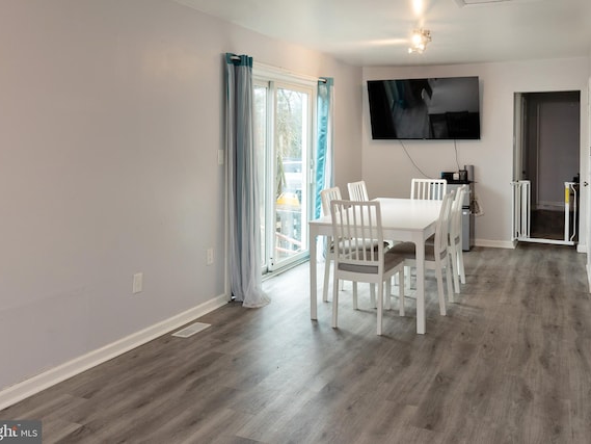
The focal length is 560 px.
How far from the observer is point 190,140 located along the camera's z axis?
429 centimetres

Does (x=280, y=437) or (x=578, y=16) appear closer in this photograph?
(x=280, y=437)

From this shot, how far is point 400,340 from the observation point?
3841 millimetres

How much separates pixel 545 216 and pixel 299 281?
6.49 m

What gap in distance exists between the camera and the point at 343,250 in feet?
13.6

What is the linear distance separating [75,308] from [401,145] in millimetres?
5477

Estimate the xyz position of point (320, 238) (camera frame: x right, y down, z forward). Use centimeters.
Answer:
(30, 20, 669)

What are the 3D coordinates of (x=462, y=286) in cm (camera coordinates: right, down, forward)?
(159, 61, 532)

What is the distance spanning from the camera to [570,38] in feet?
18.6

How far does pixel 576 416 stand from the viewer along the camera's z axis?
269 centimetres

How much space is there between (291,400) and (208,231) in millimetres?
1970

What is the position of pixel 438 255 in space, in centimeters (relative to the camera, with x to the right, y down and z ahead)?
(111, 26, 435)

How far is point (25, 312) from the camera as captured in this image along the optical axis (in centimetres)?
301

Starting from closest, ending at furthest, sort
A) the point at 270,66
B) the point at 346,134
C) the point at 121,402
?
the point at 121,402 < the point at 270,66 < the point at 346,134

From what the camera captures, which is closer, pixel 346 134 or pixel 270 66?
pixel 270 66

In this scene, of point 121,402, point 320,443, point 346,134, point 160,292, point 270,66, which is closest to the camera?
point 320,443

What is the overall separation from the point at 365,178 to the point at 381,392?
5.22 meters

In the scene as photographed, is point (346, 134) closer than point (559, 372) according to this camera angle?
No

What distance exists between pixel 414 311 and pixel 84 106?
9.42 feet

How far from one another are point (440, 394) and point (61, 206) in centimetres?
232

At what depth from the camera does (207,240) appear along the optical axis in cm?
455

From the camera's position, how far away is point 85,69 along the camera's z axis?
130 inches

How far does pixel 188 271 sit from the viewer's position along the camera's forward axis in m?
4.35
